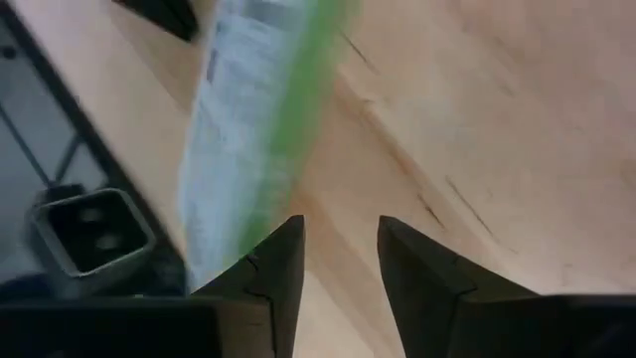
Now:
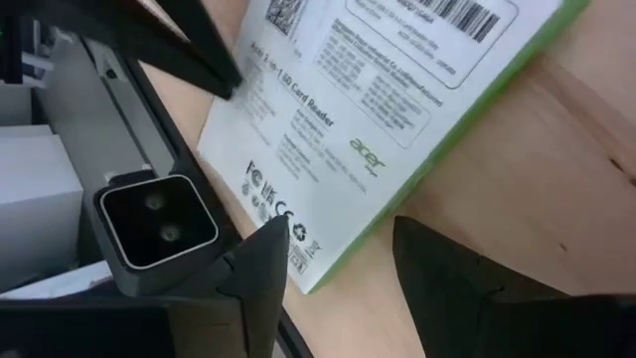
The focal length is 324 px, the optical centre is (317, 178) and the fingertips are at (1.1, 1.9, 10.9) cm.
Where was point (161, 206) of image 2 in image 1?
[96, 219]
